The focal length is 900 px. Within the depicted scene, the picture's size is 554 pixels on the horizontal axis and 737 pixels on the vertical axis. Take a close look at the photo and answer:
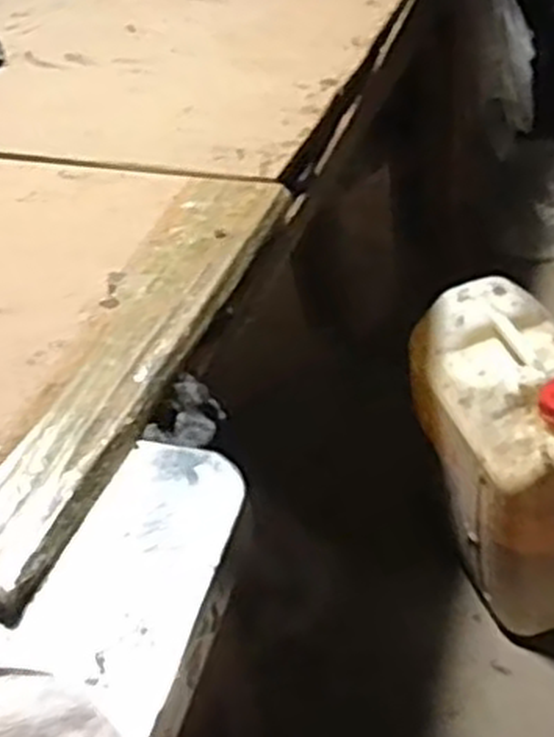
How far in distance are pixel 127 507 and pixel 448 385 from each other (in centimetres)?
69.5

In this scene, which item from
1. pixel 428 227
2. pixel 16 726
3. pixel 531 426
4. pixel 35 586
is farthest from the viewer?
pixel 428 227

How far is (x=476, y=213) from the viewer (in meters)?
1.851

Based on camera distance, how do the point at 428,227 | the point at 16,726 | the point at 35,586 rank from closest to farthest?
the point at 16,726, the point at 35,586, the point at 428,227

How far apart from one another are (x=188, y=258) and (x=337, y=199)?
2.828ft

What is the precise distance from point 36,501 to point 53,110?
62.6 cm

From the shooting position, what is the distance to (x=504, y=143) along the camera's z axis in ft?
5.913

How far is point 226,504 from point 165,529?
4.4 centimetres

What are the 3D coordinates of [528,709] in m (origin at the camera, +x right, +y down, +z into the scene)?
(0.327, 0.442, 1.250)

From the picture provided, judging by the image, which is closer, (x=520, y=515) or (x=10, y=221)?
(x=10, y=221)

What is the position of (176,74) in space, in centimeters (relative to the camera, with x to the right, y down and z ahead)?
(-12.8, -37.4, 111.4)

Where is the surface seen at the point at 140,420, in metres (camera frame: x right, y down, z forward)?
(-0.103, 0.038, 0.679)

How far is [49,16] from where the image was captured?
129.2 cm

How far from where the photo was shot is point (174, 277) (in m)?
0.783

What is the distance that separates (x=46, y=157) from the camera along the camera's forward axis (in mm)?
1002

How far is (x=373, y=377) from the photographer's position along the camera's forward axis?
5.923ft

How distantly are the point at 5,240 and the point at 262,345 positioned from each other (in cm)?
76.0

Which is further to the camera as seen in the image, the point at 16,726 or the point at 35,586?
the point at 35,586

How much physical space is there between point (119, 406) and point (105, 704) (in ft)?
0.738

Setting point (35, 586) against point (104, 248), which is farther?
point (104, 248)

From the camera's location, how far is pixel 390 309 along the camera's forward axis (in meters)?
1.802

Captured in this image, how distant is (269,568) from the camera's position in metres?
1.538

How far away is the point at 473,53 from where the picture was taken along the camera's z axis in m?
1.659
